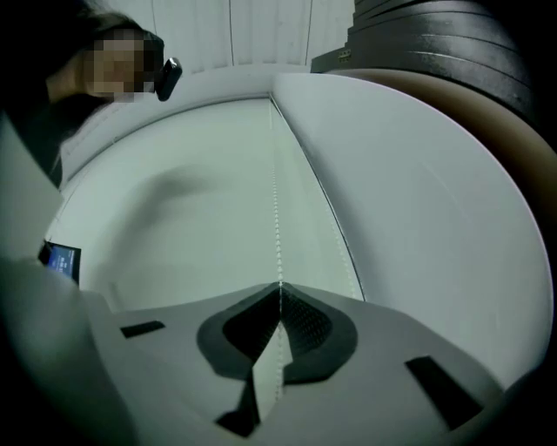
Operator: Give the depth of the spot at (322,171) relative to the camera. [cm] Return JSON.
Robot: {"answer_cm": 28.9}
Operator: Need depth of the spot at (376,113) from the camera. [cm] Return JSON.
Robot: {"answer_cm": 11.5}
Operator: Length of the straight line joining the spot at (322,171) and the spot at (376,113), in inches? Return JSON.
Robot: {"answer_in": 7.0}
